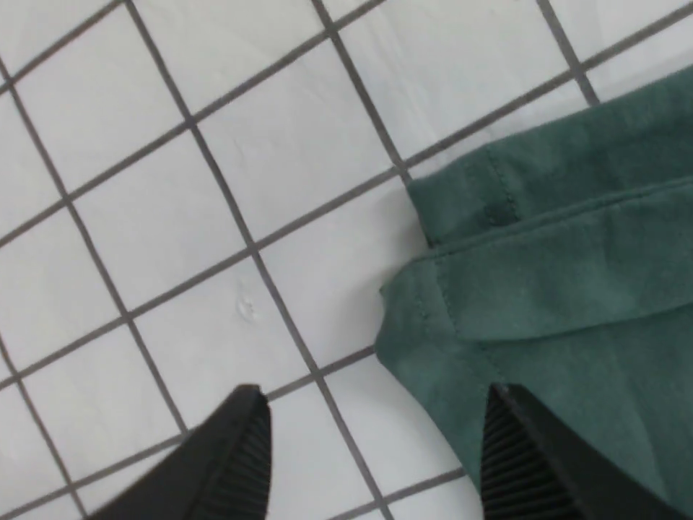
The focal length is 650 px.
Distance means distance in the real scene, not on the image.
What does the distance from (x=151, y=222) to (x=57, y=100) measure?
0.046 meters

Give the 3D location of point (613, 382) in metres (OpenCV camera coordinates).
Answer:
(0.064, 0.029, 0.155)

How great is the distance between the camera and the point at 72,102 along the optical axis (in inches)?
7.64

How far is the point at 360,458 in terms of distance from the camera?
17.9 cm

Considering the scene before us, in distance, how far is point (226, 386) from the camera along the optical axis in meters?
0.189

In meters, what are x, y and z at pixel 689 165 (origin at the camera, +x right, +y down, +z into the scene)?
(0.076, -0.021, 0.143)

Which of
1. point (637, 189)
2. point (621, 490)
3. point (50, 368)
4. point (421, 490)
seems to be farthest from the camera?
point (50, 368)

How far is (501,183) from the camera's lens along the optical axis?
0.156 meters

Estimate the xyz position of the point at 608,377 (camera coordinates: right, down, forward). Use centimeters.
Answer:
(6.3, 2.8, 15.5)

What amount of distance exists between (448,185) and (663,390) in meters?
0.070

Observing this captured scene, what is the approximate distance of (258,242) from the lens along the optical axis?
7.12 inches

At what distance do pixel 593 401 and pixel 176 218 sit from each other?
12.2 cm

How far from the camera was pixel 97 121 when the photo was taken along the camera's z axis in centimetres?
19.2

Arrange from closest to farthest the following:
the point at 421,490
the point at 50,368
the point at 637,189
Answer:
the point at 637,189 < the point at 421,490 < the point at 50,368

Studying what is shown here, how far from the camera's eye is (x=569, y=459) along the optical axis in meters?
0.086

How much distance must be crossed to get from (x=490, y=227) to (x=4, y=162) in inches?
5.84

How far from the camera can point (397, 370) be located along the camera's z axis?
0.170 meters

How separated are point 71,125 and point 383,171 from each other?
0.095 m

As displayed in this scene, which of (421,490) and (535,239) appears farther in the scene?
(421,490)

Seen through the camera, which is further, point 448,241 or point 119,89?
point 119,89

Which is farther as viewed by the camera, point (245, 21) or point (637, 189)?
point (245, 21)

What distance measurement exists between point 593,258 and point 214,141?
0.340 feet

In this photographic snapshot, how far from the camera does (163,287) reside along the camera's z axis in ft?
0.629
